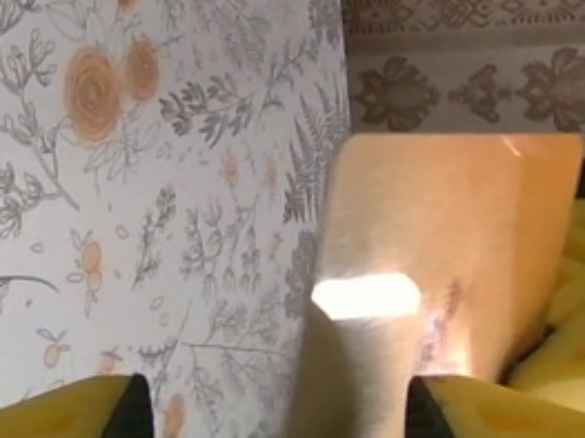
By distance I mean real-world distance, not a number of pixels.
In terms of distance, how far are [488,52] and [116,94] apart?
1.329ft

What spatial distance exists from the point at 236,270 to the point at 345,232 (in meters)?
0.398

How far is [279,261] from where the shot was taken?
54.5cm

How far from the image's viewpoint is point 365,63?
726 mm

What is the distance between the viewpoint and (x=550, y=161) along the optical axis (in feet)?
0.358

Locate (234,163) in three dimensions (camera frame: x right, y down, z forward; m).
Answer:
(-0.032, -0.031, 0.477)

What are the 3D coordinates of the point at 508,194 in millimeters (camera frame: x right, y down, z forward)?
(25, -3, 104)

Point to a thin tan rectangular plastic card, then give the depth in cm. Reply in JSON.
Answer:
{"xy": [445, 230], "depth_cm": 9.7}

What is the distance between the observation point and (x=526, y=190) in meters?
0.107

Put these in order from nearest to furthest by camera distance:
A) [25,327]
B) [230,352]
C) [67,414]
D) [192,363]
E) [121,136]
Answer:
[67,414], [25,327], [121,136], [192,363], [230,352]

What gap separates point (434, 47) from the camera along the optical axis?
702mm

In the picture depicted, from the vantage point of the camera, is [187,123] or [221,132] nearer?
[187,123]

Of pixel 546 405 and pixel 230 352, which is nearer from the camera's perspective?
pixel 546 405

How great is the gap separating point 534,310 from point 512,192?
0.079ft

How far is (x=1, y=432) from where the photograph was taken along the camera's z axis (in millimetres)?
80

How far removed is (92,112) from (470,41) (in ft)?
1.380

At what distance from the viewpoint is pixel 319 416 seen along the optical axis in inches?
3.84

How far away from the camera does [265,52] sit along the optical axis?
515mm
